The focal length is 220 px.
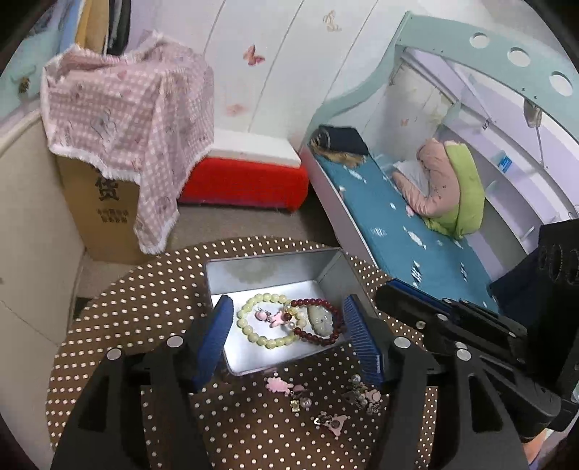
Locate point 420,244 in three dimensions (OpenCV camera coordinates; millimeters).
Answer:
(686, 11, 1043)

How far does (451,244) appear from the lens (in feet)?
4.01

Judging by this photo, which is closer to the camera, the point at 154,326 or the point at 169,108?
the point at 154,326

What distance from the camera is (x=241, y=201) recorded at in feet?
4.22

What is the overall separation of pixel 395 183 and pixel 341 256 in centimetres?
142.8

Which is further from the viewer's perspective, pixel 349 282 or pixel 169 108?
pixel 169 108

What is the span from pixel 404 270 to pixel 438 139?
60.49 inches

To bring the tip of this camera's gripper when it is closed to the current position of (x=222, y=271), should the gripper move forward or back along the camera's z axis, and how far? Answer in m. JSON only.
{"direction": "forward", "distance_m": 0.060}

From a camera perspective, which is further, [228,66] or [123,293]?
[228,66]

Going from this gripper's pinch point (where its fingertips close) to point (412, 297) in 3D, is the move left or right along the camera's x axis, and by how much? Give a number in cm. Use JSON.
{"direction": "right", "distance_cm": 7.5}

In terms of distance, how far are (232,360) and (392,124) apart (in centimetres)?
184.6

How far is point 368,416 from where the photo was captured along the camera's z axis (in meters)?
0.18

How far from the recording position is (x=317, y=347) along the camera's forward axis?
0.22 meters

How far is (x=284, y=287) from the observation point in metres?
0.26

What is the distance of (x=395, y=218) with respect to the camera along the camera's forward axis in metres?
1.11

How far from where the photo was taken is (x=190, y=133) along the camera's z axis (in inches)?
31.18

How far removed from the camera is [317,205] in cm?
167.1

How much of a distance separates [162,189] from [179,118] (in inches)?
10.16

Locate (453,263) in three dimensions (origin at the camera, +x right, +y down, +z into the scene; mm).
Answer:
(958, 123, 1065)

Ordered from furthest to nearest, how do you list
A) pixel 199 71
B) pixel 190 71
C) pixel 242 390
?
pixel 199 71
pixel 190 71
pixel 242 390

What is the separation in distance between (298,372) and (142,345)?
0.516 ft

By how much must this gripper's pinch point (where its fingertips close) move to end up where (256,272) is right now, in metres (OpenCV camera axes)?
(-0.032, -0.006, 0.082)

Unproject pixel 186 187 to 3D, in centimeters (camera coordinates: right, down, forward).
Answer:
(-55.7, -29.6, 108.5)

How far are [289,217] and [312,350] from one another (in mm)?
1286

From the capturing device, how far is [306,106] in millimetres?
1252

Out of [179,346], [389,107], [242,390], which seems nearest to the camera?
[179,346]

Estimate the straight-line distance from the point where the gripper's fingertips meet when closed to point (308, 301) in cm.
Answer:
12.0
